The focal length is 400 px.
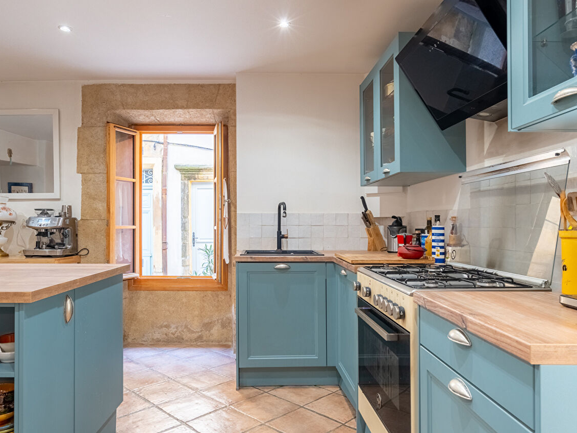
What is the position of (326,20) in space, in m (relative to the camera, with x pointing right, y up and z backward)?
(0.24, 1.26, -2.63)

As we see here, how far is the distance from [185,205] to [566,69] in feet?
14.0

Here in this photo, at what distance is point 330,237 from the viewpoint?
3434mm

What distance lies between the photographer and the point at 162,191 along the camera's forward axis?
4537 mm

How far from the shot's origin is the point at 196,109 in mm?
3678

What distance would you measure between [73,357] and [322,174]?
2400mm

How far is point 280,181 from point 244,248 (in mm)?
657

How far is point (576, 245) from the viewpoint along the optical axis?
1.12 meters

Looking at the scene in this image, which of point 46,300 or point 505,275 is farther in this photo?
point 505,275

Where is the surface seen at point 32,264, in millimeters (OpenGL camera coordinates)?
(-1619, -304, -2471)

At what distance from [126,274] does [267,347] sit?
176cm

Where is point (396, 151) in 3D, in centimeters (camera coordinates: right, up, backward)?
(65, 39, -246)

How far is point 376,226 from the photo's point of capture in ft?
10.5

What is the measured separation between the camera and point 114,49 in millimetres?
3057

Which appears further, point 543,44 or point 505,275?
point 505,275

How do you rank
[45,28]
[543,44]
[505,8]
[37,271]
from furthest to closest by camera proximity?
[45,28] > [37,271] > [505,8] > [543,44]

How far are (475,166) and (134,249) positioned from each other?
3.10m

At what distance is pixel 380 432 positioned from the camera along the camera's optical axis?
5.41ft

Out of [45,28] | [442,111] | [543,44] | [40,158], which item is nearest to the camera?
[543,44]

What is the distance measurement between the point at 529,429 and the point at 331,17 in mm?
2495

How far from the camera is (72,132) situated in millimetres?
3658

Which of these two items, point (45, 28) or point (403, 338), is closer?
point (403, 338)

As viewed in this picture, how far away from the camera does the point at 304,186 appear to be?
345cm
